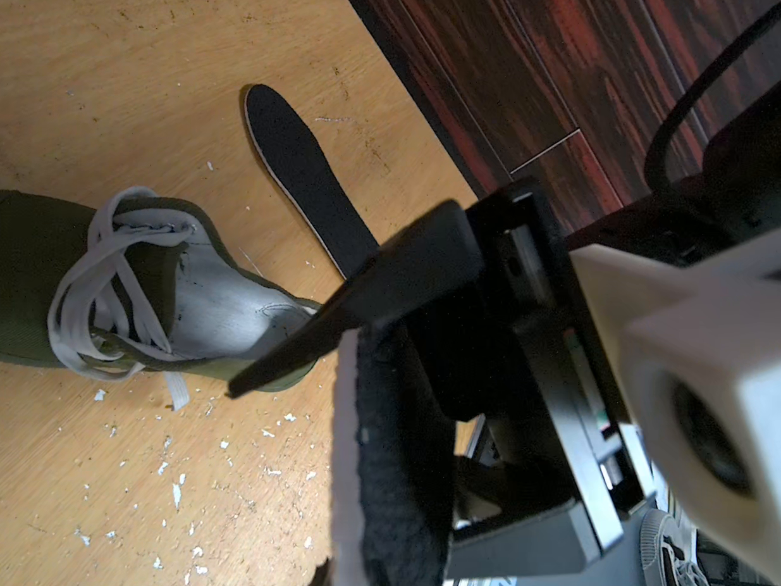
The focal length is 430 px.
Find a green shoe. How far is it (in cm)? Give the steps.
Location: (33, 280)
Edge pixels: (65, 365), (110, 199)
Span in pixels = √((110 - 65)² + (365 - 199)²) = 172 px
Real span ≈ 8.9 cm
Depth = focal length × real span / span in pixels = 430 × 8.9 / 172 = 22.2 cm
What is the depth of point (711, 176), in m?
0.145
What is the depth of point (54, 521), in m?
0.257
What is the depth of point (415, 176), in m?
0.590
